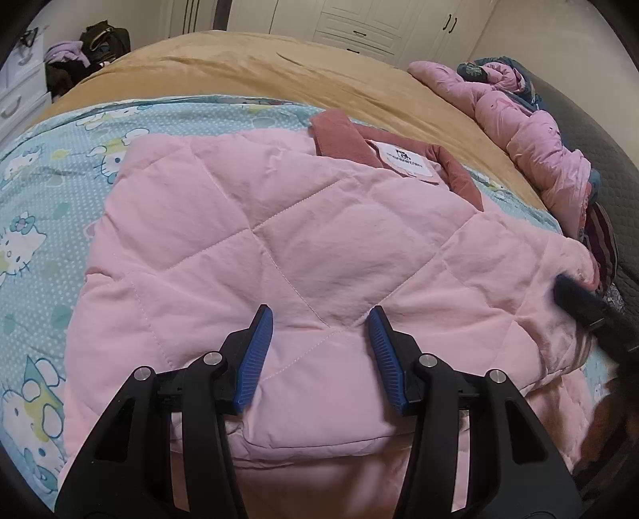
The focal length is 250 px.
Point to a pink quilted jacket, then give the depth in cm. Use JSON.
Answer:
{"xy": [312, 224], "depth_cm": 12.5}

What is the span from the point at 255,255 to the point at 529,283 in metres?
0.195

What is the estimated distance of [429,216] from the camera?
0.142 m

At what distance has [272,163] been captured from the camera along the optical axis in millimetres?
138

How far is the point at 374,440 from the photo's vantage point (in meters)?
0.069

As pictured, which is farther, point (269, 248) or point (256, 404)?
point (269, 248)

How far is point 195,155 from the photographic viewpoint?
0.128 meters

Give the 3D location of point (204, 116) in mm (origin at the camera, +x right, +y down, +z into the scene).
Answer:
(-144, -173, 250)

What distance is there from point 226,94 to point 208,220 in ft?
1.042

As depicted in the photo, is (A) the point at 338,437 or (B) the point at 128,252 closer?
(A) the point at 338,437

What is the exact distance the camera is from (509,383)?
0.175 ft

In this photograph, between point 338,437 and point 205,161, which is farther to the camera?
point 205,161

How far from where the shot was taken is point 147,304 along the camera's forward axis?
0.285 feet

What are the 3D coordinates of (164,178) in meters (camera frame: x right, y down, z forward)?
(-0.088, -0.043, 0.115)

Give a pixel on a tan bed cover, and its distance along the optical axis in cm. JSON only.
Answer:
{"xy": [260, 68], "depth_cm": 42.4}

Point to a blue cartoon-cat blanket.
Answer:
[52, 192]

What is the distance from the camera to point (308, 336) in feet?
0.329

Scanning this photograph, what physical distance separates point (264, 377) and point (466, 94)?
53.76 inches

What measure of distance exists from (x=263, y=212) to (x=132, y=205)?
0.249ft

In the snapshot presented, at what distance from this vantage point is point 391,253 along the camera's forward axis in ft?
0.405
